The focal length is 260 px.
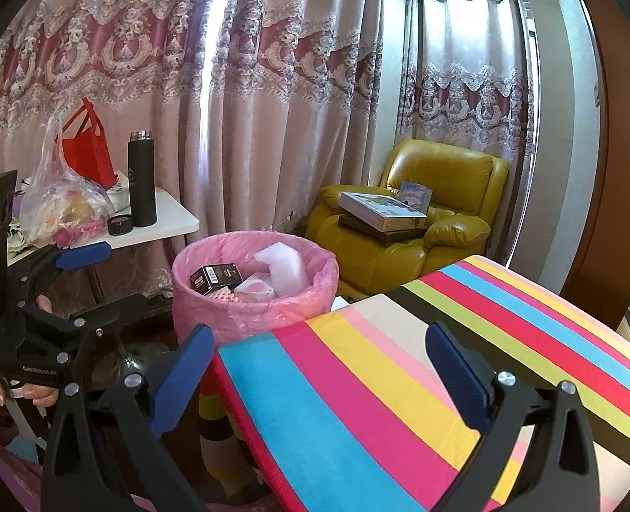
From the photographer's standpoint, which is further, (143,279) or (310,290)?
(143,279)

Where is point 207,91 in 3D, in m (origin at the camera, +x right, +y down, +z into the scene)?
(-0.434, -0.655, 0.817)

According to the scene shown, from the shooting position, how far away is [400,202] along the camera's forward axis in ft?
4.577

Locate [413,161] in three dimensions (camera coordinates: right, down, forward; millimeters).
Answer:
(656, -633, 1558)

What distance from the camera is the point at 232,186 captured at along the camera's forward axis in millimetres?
1102

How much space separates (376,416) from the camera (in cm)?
19.0

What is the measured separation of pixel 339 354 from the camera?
0.859 ft

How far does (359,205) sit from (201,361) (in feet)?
3.730

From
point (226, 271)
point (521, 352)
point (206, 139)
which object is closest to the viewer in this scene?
point (521, 352)

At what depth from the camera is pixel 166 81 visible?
70.5cm

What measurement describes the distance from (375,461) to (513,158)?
1821 mm

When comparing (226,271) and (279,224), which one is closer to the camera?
(226,271)

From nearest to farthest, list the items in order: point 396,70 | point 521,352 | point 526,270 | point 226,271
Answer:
point 521,352 → point 226,271 → point 526,270 → point 396,70

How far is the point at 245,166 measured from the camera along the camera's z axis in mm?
1105

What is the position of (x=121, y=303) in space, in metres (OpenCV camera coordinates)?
(-0.119, 0.029, 0.123)

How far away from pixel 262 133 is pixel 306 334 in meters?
1.116

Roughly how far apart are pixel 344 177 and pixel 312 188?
272mm

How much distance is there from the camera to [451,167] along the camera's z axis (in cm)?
135.6

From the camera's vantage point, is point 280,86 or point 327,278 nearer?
point 327,278

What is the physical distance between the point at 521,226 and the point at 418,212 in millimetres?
695

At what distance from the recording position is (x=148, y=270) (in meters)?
1.096

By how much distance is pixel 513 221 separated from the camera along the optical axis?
131.8 centimetres

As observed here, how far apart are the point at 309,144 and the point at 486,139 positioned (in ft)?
4.030
